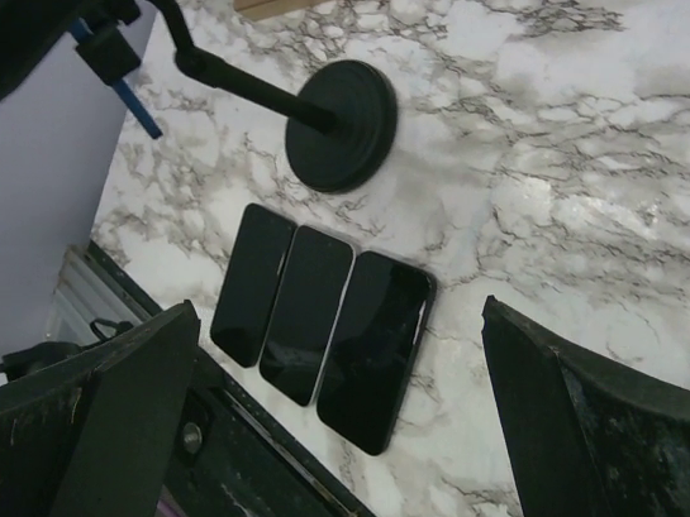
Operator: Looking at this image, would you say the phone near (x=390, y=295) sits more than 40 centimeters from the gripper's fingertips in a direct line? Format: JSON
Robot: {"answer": false}
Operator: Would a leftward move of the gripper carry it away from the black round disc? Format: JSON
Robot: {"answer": false}
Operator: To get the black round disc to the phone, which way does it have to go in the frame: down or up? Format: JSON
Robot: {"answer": "down"}
